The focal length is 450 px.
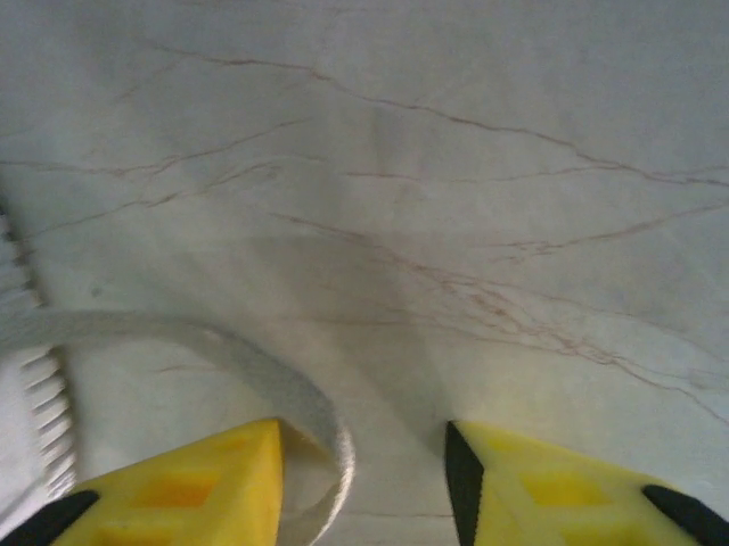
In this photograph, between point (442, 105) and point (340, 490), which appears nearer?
point (442, 105)

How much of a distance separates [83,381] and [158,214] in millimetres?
43

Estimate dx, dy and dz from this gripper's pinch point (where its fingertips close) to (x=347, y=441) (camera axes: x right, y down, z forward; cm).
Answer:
(-0.4, 0.0, 0.1)

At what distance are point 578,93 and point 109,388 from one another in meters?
0.10

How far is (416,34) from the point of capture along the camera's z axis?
0.218 feet

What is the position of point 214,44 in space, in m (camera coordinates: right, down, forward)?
(-0.023, -0.036, 0.070)

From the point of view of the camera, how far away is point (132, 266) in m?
0.08

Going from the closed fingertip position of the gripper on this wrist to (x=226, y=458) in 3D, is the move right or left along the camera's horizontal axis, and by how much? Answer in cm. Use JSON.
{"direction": "left", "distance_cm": 2.4}

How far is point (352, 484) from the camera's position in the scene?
9.7 cm

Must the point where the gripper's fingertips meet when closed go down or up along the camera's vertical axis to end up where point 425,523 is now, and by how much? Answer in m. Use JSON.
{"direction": "down", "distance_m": 0.020}

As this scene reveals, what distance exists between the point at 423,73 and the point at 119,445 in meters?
0.10

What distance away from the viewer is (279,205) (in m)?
0.08

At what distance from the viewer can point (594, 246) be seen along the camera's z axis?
75 millimetres

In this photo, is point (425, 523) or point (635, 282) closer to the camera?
point (635, 282)

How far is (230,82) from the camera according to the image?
7.1cm

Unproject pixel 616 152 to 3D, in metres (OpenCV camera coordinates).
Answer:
(0.040, -0.019, 0.069)

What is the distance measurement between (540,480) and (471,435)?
14 mm

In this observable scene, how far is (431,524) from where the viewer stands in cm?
9.9

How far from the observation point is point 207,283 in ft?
0.28

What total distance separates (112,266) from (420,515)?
0.272ft

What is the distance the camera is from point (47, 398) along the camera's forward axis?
9.3 cm

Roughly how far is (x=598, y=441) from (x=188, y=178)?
92 mm

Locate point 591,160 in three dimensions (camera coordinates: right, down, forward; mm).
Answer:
(37, -18, 70)

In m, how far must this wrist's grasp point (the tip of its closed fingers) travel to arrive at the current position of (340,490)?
0.01
